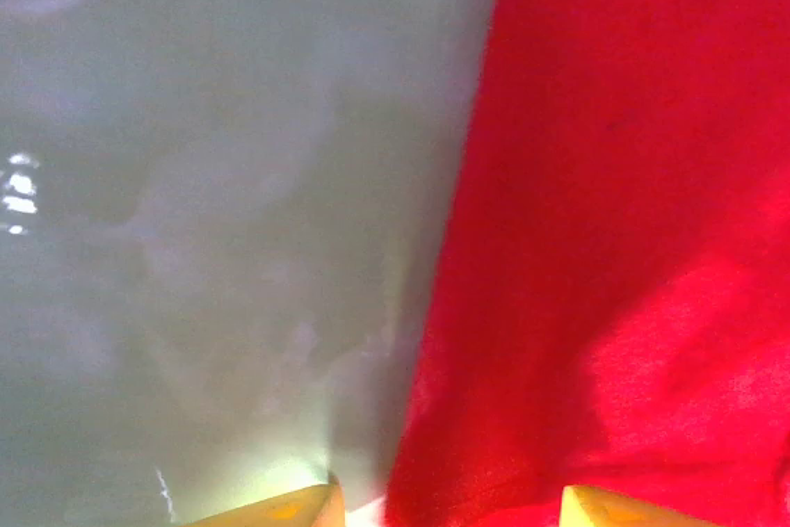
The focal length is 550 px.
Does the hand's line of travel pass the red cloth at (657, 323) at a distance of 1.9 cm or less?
no
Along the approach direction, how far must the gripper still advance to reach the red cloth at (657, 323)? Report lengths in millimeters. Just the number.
9
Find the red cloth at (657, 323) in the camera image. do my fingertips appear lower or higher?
lower
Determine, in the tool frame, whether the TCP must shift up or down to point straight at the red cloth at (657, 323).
up
